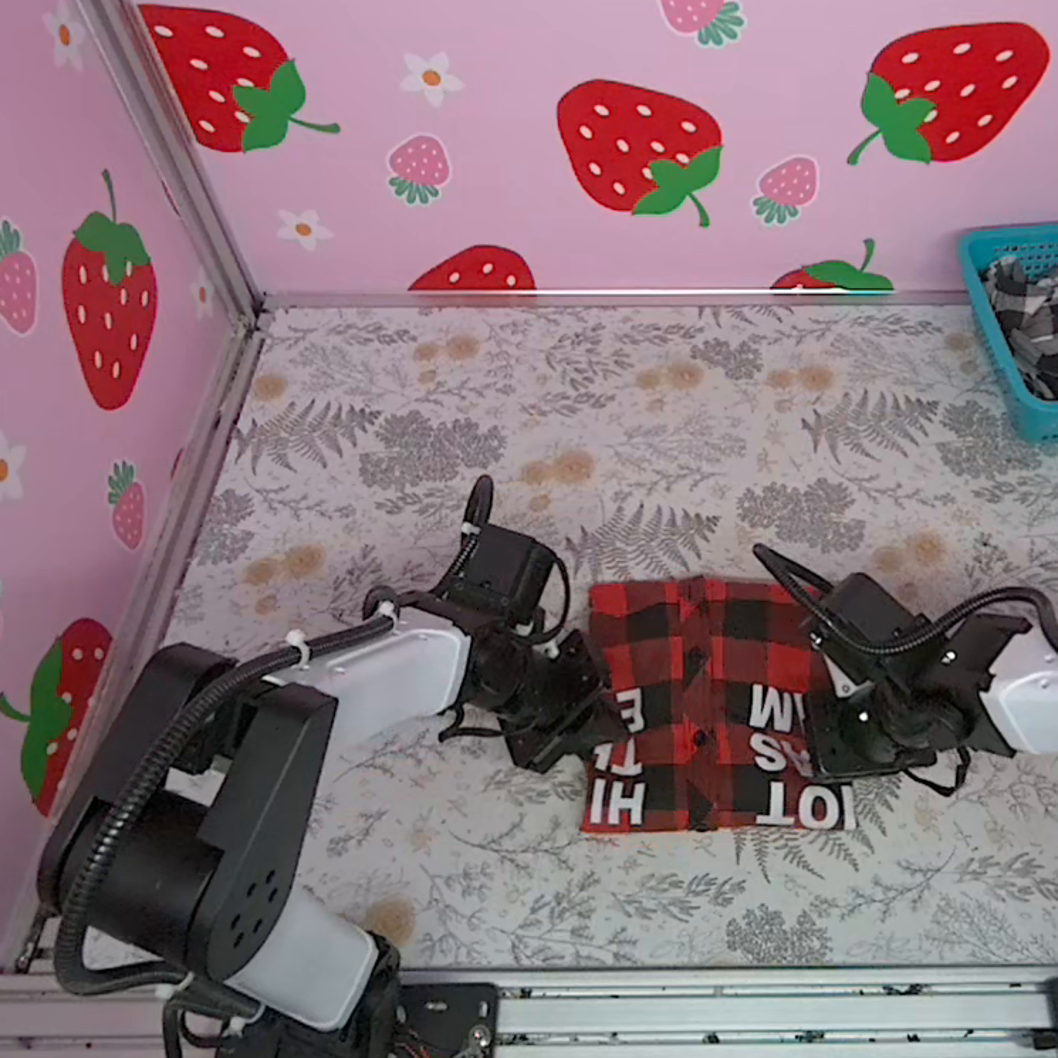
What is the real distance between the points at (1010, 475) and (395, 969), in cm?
72.3
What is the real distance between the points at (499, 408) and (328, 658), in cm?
59.3
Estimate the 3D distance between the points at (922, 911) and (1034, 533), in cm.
38.3
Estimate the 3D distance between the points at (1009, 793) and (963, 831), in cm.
5.3
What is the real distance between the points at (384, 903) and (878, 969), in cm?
38.8
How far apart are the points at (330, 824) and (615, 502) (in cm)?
38.9
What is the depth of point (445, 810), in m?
0.865
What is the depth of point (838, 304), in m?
1.242
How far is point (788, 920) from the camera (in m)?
0.809
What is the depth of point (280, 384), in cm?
115.6
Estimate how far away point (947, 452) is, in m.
1.097
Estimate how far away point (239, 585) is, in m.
0.995
